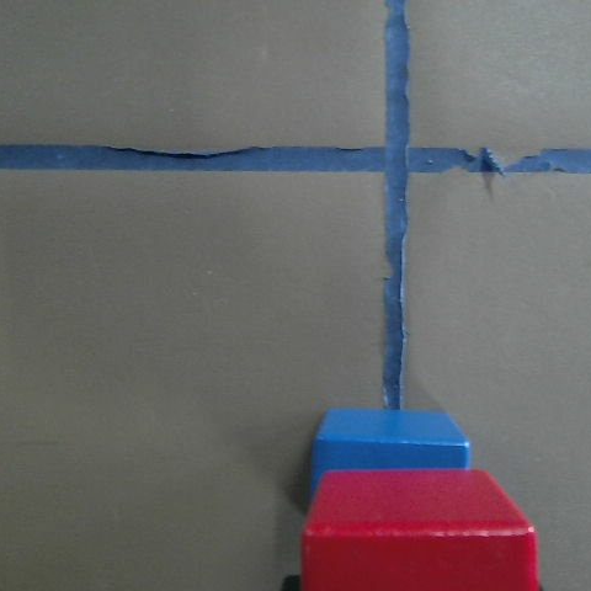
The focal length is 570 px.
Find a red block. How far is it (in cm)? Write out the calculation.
Position in the image: (385, 530)
Edge pixels: (304, 530), (534, 530)
Size in pixels = 534 - 304 = 230 px
True size ≈ 5.2 cm
Distance = focal length × true size / size in pixels = 570 × 5.2 / 230 = 12.9 cm
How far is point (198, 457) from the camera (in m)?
0.229
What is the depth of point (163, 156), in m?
0.230
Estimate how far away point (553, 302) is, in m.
0.232
